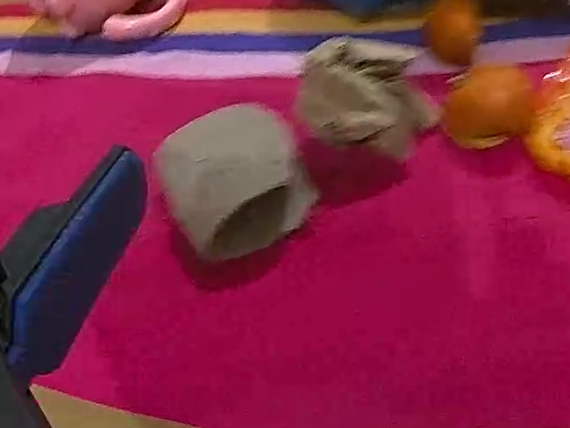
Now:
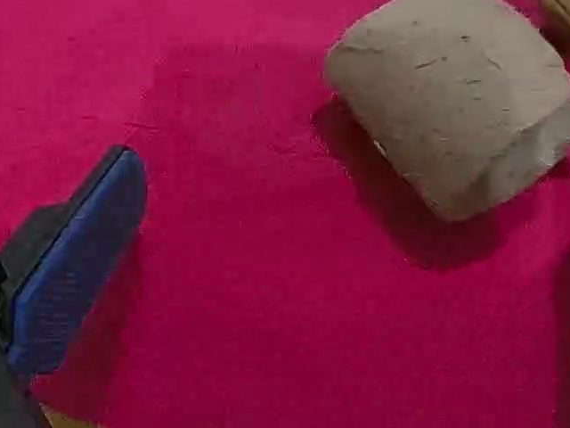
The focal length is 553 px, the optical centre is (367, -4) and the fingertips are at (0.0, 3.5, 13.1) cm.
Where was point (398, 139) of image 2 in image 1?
[181, 209]
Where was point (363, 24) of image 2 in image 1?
[175, 135]
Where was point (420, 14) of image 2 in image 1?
[207, 129]
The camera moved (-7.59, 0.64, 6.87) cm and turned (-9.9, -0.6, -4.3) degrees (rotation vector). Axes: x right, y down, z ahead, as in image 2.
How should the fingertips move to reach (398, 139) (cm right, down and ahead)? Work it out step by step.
Match in image 1: (181, 209)
Lens distortion: too large to triangulate
Estimated depth ≈ 12.2 cm
Right of the camera = (x - centre x) × depth / focal length = (398 - 367) × 12.2 / 553 = 0.7 cm
Down from the camera = (y - centre y) × depth / focal length = (139 - (-4)) × 12.2 / 553 = 3.2 cm
From the fingertips = (right, down, depth) - fingertips = (0.7, 3.2, 12.2) - (0.0, 3.5, 13.1) = (0.7, -0.3, -0.9) cm
Between the fingers? yes
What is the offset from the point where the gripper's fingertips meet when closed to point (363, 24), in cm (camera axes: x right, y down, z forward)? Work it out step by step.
Match in image 1: (175, 135)
Lens distortion: too large to triangulate
Estimated depth ≈ 14.2 cm
Right of the camera = (x - centre x) × depth / focal length = (363 - 367) × 14.2 / 553 = -0.1 cm
Down from the camera = (y - centre y) × depth / focal length = (24 - (-4)) × 14.2 / 553 = 0.7 cm
From the fingertips = (right, down, depth) - fingertips = (-0.1, 0.7, 14.2) - (0.0, 3.5, 13.1) = (-0.1, -2.8, 1.1) cm
Between the fingers? no
